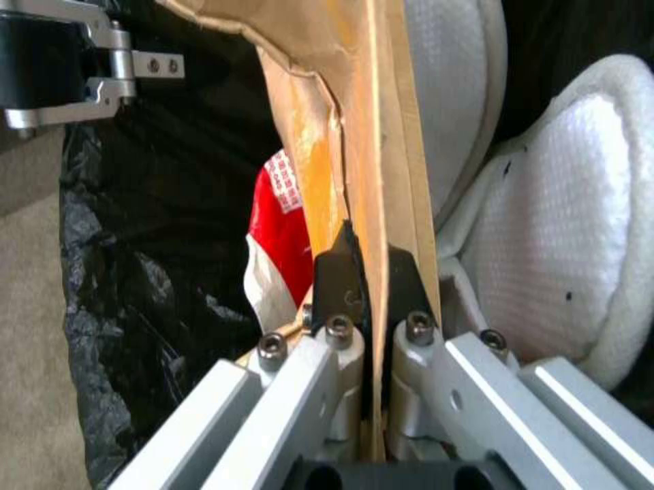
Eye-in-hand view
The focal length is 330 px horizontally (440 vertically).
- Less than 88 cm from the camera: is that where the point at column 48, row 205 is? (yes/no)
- Yes
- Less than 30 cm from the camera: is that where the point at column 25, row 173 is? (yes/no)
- No
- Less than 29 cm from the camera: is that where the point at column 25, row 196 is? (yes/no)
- No
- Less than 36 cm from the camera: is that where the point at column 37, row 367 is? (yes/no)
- No
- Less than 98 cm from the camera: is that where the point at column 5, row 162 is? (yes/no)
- Yes
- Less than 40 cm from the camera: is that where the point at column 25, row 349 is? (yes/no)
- No
